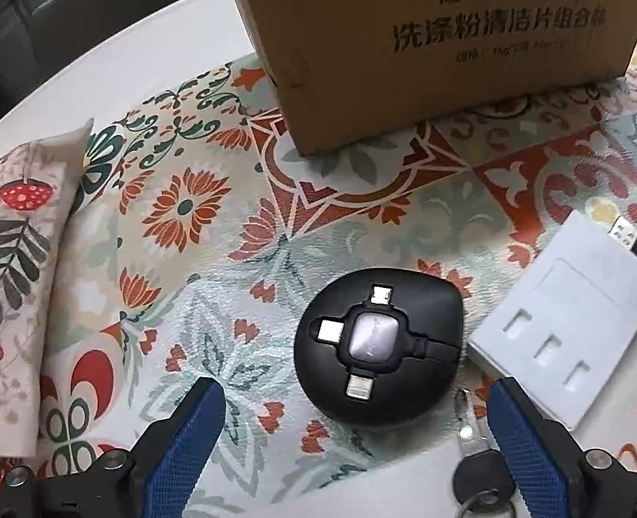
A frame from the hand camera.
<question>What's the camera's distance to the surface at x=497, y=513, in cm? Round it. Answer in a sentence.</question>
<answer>The depth at the surface at x=497, y=513 is 10 centimeters.</answer>
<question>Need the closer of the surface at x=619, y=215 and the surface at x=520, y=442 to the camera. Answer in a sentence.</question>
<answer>Out of the surface at x=619, y=215 and the surface at x=520, y=442, closest to the camera is the surface at x=520, y=442.</answer>
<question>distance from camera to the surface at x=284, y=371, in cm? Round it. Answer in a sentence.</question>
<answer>In this image, the depth of the surface at x=284, y=371 is roughly 14 centimeters.</answer>
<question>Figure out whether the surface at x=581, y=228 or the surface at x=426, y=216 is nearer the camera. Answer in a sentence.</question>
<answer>Comparing the surface at x=426, y=216 with the surface at x=581, y=228, the nearer to the camera is the surface at x=581, y=228.</answer>
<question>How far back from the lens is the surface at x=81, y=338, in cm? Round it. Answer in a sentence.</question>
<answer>In this image, the depth of the surface at x=81, y=338 is roughly 17 centimeters.</answer>
